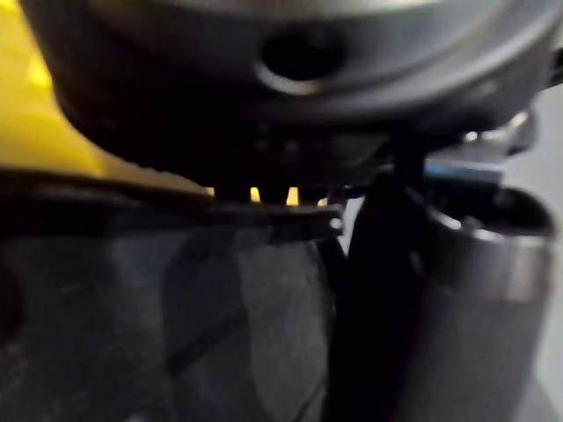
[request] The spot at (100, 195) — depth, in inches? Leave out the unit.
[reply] 2.7
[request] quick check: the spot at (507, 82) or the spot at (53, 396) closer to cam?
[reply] spot at (507, 82)
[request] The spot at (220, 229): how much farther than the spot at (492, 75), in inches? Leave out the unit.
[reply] 2.2
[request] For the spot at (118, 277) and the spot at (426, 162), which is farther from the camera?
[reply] spot at (118, 277)
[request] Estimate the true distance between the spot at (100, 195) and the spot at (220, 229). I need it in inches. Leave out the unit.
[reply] 1.6
